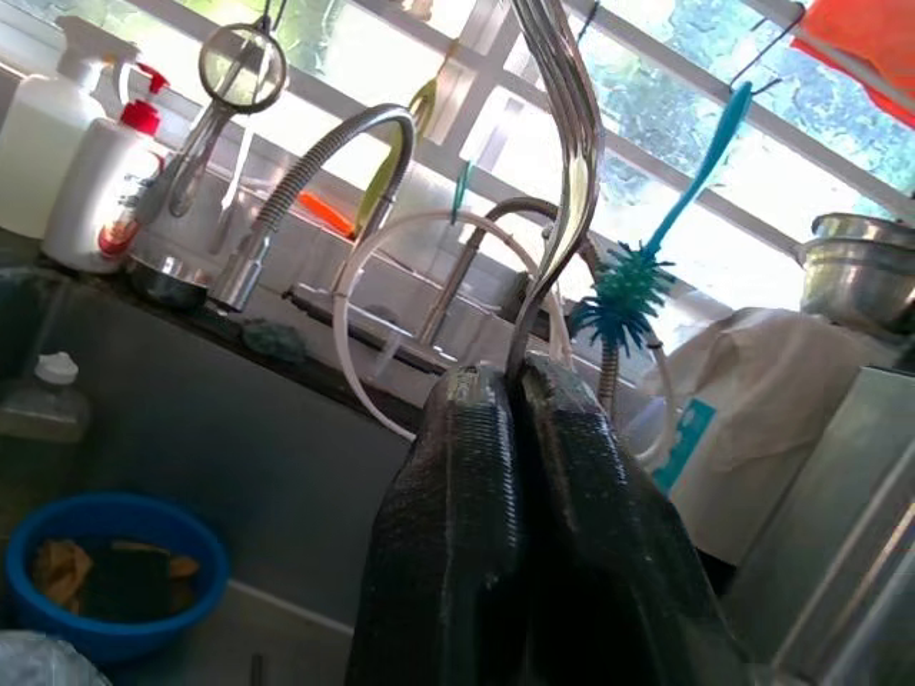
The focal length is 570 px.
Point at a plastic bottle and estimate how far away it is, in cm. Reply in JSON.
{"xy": [116, 165], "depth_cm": 49.3}
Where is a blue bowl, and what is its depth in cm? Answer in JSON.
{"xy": [96, 515], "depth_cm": 51.2}
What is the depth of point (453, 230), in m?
0.582
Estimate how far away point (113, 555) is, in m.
0.506
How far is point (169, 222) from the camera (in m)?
0.555
